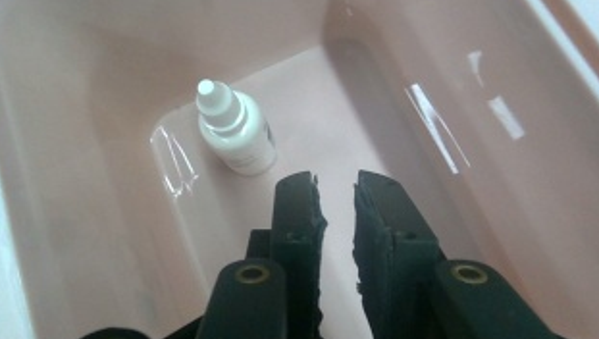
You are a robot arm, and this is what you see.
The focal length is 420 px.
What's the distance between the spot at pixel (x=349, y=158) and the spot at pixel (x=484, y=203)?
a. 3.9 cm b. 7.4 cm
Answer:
b.
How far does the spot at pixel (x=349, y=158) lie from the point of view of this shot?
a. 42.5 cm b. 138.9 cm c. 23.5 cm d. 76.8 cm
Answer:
c.
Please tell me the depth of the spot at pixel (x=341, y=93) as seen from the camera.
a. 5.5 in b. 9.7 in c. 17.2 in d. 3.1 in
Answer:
b.
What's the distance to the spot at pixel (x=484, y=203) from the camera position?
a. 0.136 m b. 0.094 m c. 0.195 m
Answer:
c.
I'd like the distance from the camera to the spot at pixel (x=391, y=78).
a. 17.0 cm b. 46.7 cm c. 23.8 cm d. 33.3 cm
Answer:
c.
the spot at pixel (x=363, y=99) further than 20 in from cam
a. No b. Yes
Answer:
a.
